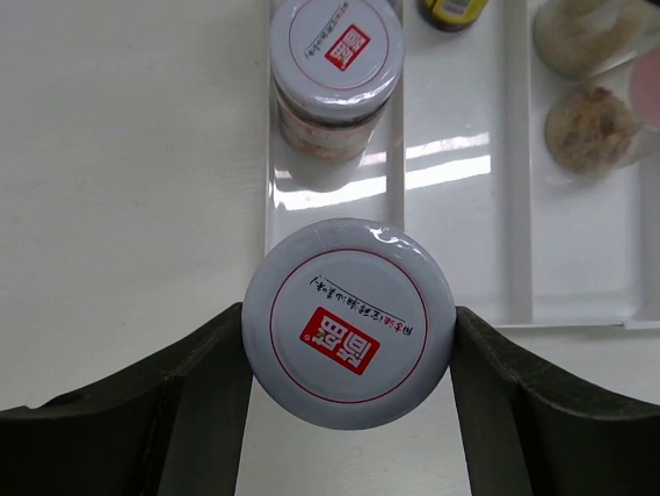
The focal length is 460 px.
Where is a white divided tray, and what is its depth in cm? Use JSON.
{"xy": [536, 246], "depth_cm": 31.2}
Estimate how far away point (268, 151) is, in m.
0.286
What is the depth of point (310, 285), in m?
0.126
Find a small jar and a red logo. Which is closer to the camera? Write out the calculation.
Small jar: at (335, 34), depth ≈ 20.0 cm
Red logo: at (335, 338), depth ≈ 12.8 cm
Comparison: 12.8 < 20.0
Closer: red logo
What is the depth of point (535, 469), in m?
0.070
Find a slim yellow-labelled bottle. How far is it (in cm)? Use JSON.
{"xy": [451, 2], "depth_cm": 27.4}
